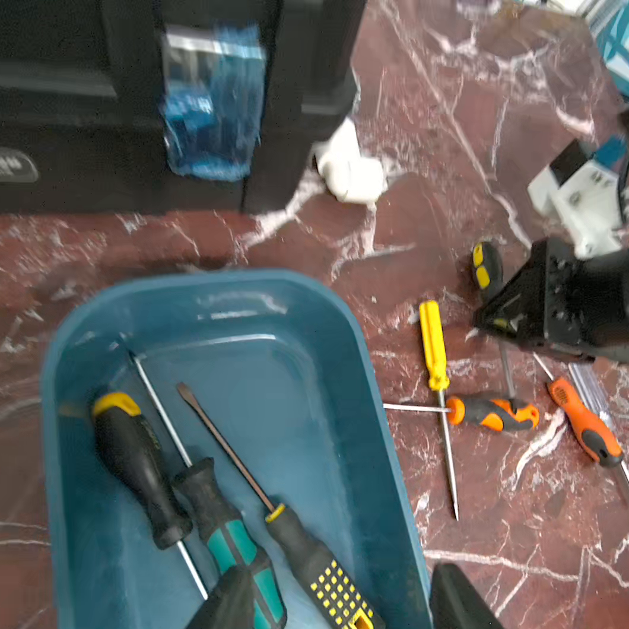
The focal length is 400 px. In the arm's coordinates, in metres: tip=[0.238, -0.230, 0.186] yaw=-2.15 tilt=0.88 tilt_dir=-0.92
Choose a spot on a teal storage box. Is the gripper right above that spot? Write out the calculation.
Teal storage box: at (204, 289)
Spot straight below the gripper: (244, 538)
Error right in the picture ≈ -0.036 m
Error up in the picture ≈ 0.125 m
Picture right, in the arm's axes = (cos(yaw), sin(yaw)) = (cos(-2.15), sin(-2.15)) = (-0.547, -0.837)
Picture up, in the arm's axes = (-sin(yaw), cos(yaw)) = (0.837, -0.547)
Move = error right × picture right + error up × picture up = -0.036 × (-0.547, -0.837) + 0.125 × (0.837, -0.547) = (0.124, -0.038) m
Target = tip + move = (0.238, -0.230) + (0.124, -0.038) = (0.362, -0.268) m
Length of the move = √(0.124² + (-0.038)²) = 0.130 m
Lined up (within 0.02 m)? 0.130 ≥ 0.02, so no
